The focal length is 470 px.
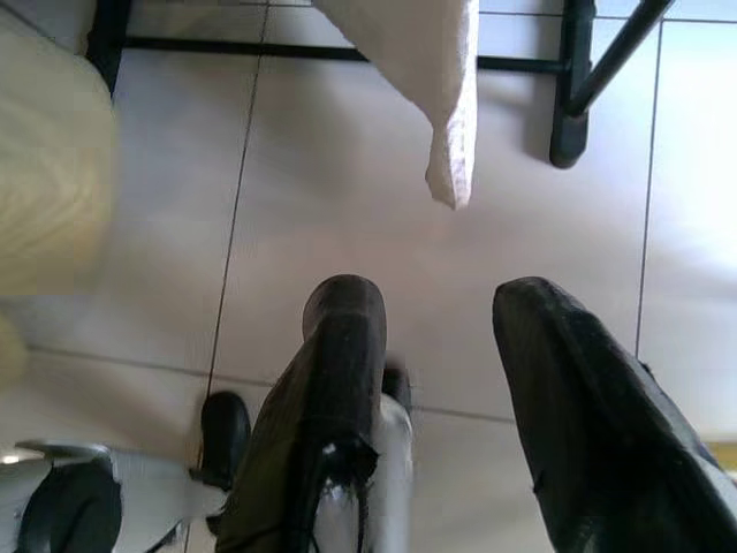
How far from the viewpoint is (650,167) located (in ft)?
2.010

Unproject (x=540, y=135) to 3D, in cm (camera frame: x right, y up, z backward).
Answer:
(22.9, 17.6, -60.9)

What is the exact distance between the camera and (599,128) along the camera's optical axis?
2.031 ft

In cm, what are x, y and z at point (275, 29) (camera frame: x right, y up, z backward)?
(-12.9, 33.7, -64.9)

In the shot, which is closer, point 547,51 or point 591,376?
point 591,376

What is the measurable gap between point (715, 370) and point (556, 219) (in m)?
0.277

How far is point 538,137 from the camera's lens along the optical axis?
1.999 ft

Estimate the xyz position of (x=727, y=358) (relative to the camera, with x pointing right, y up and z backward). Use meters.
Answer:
(0.461, -0.116, -0.588)

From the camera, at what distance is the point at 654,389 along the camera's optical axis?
2.56 inches

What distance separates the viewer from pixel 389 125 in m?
0.623

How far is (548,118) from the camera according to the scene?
611 millimetres

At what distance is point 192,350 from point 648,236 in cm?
62.8

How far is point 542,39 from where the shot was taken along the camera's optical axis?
1.974ft

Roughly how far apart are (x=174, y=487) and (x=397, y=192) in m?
0.421

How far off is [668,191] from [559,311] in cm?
65.5

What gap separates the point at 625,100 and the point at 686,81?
83mm

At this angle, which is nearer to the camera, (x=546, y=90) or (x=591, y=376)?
(x=591, y=376)

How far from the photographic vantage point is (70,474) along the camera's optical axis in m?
0.292

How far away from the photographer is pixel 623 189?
2.021 ft

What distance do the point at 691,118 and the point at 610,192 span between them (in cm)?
14.6
